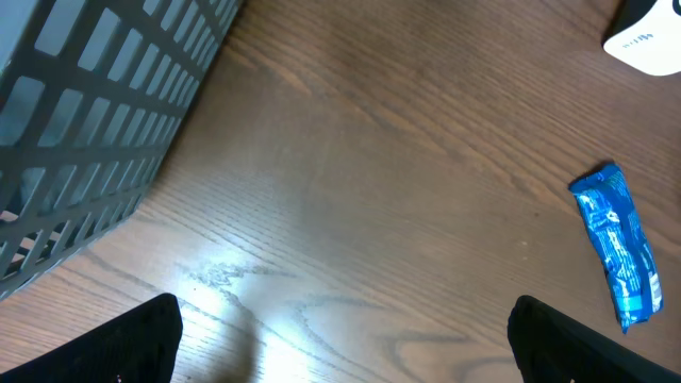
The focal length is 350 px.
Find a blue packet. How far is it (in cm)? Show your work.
Position in the image: (618, 238)
Opposite edges: (593, 174), (647, 318)
Size in pixels = √((647 − 593)² + (318 − 174)²) = 154 px
Real size ≈ 18.8 cm
Distance = focal length × real size / size in pixels = 350 × 18.8 / 154 = 42.7 cm
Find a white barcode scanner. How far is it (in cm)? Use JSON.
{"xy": [644, 42], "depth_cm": 35.8}
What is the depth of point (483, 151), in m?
0.387
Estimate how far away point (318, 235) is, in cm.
37.4
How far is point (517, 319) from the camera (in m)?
0.092
